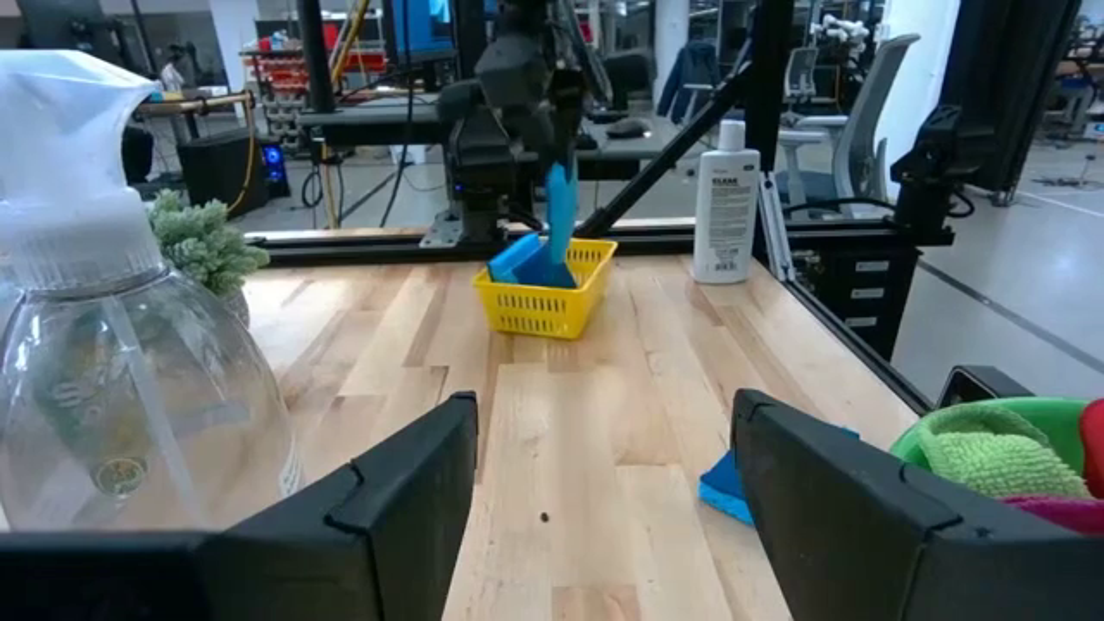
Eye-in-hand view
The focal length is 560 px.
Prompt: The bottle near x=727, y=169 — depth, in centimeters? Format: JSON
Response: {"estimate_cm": 62.0}

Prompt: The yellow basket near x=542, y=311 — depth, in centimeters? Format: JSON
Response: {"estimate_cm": 53.8}

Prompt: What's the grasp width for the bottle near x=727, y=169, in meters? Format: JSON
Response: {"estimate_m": 0.068}

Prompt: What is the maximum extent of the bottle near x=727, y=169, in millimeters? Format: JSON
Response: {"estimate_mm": 182}

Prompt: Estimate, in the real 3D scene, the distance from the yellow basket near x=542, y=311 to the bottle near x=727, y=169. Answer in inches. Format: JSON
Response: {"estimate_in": 10.6}

